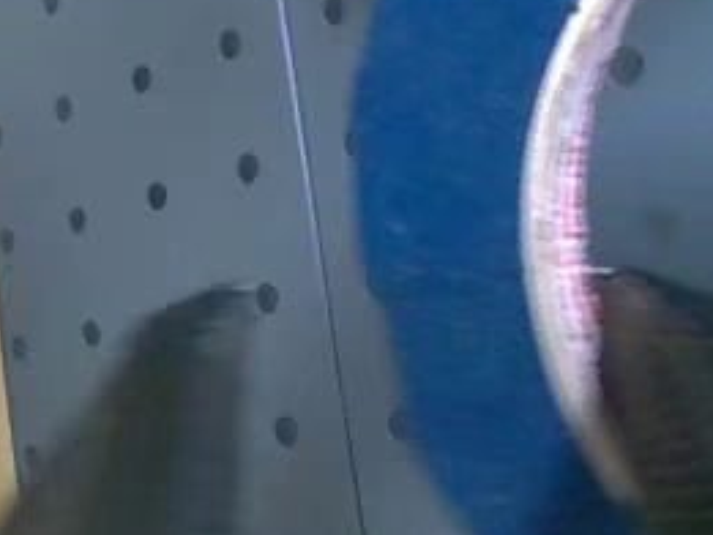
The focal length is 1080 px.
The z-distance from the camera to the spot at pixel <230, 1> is 20 cm.
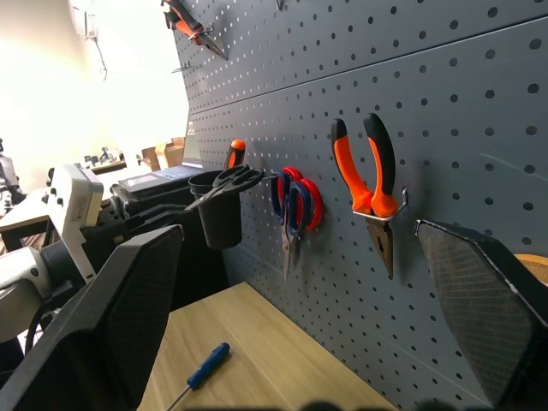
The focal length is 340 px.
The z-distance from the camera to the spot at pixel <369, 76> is 28 cm.
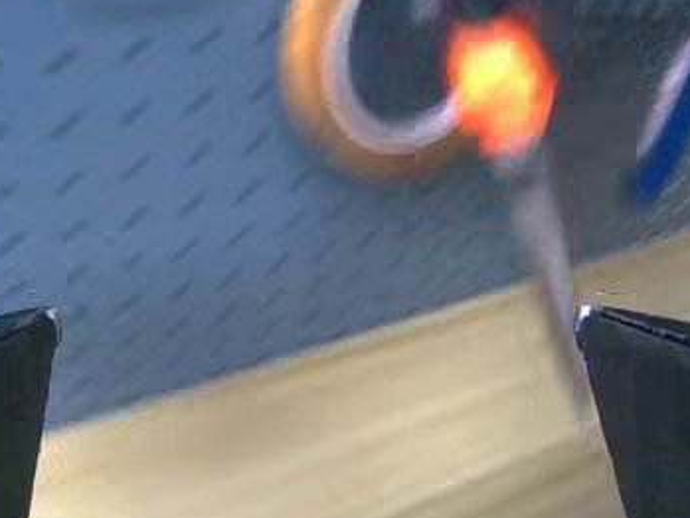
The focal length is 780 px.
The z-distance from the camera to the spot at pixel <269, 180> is 32 cm.
